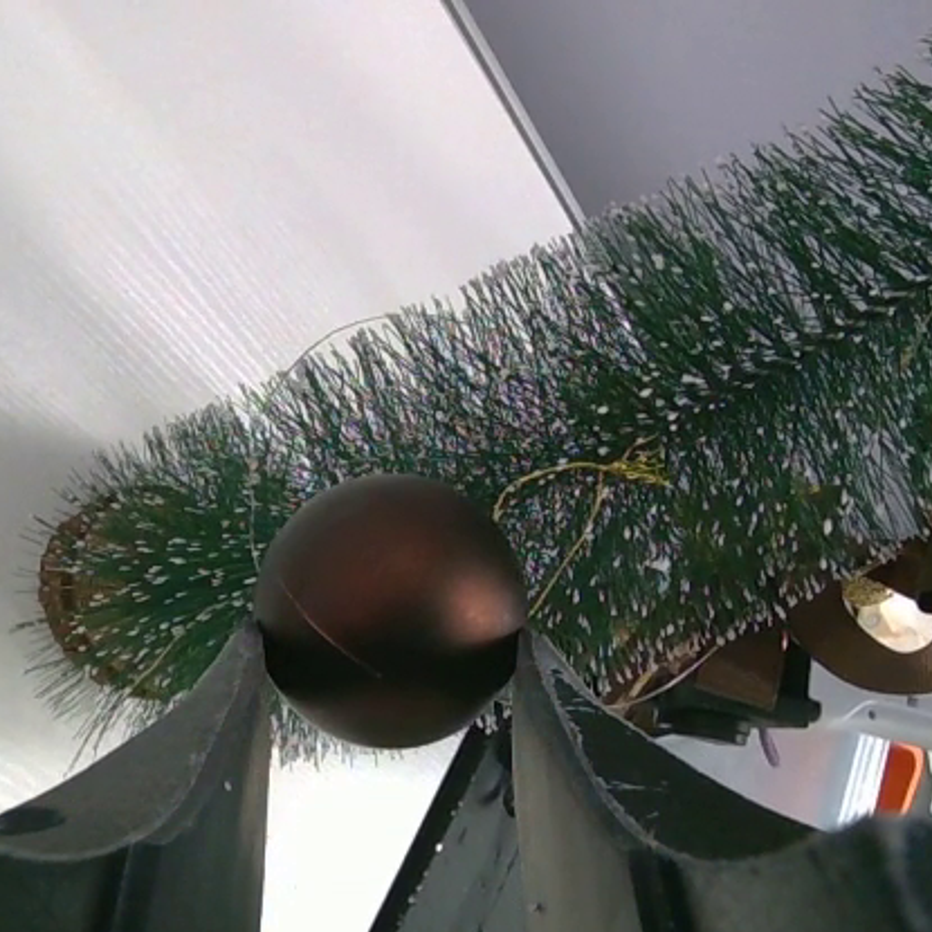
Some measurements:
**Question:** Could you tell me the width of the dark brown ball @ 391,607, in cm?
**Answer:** 4.6 centimeters

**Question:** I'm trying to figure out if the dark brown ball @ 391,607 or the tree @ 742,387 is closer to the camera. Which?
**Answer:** the dark brown ball

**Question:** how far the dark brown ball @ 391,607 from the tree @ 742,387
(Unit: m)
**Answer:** 0.099 meters

